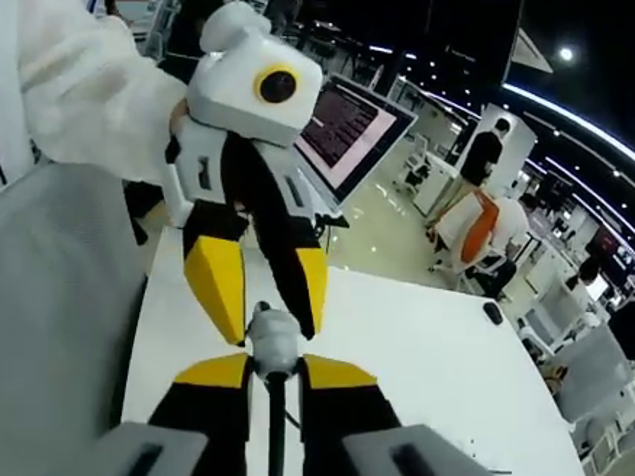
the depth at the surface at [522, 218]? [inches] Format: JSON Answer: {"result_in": 93.2}
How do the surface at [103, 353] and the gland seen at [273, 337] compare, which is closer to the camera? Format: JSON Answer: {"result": "gland seen at [273, 337]"}
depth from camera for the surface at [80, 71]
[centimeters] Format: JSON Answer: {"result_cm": 18.1}
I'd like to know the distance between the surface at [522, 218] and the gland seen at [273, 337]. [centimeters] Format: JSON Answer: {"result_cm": 297.0}
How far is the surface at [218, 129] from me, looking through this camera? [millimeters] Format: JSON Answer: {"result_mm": 182}
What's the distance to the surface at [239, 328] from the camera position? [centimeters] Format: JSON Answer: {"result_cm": 12.8}
